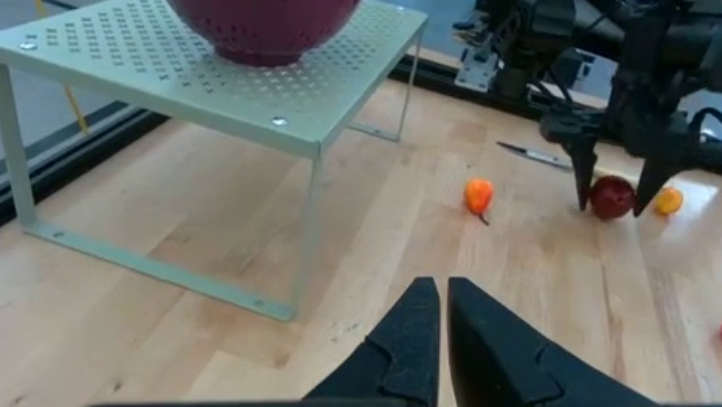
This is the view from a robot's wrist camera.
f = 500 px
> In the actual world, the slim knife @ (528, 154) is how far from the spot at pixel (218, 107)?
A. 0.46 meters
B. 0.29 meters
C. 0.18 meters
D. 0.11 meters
A.
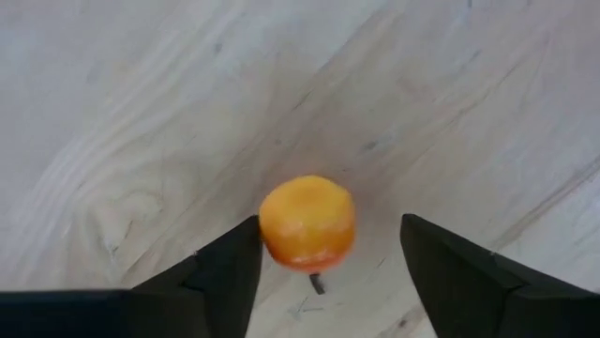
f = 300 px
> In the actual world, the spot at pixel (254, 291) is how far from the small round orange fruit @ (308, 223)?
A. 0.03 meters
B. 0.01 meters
A.
